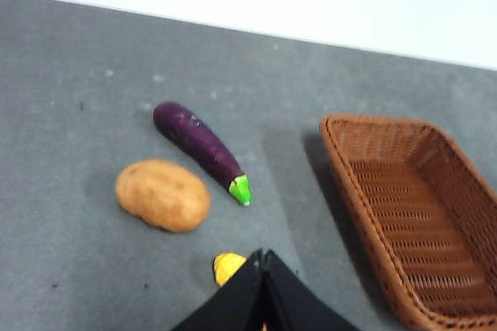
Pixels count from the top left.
Input: gripper aperture needed for the eggplant at (177, 123), in millimeters?
Output: 36 millimetres.
Input: Could a parallel gripper set to 100 millimetres close around the potato at (161, 193)? Return a boolean.
Output: True
Input: Can you tell how far the eggplant at (177, 123) is from the camera, in millimeters?
Output: 472 millimetres.
Input: Let me know the length of the potato at (161, 193). I need it in millimeters.
Output: 92 millimetres.
